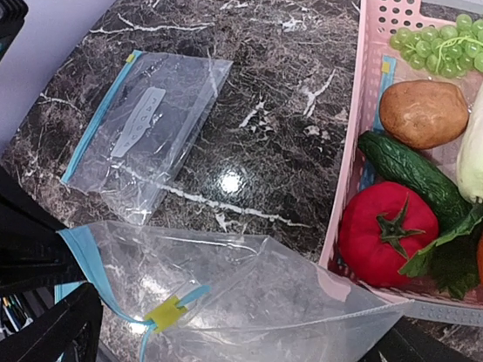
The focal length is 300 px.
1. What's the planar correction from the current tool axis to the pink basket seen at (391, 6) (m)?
Aligning the claw with the pink basket seen at (391, 6) in the gripper's own frame takes 0.179 m right and 0.117 m up.
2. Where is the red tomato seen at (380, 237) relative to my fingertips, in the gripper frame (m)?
Measured from the fingertips in the gripper's own frame, the red tomato seen at (380, 237) lies 0.107 m right, 0.041 m down and 0.074 m forward.
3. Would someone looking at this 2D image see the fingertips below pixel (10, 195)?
Yes.
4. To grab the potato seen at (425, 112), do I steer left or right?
Hmm, right.
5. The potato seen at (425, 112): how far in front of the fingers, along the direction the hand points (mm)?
About 143 mm along the axis.
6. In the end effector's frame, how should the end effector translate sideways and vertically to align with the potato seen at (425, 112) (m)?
To line the gripper up with the potato seen at (425, 112) in its own frame, it should move 0.169 m right and 0.027 m up.
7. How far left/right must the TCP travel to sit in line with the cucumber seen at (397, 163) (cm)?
Just about 14.7 cm right.
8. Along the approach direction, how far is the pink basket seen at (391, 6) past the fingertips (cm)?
The pink basket seen at (391, 6) is 23.7 cm ahead.
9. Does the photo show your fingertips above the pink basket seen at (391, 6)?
No.
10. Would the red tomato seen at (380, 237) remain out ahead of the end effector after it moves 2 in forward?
Yes
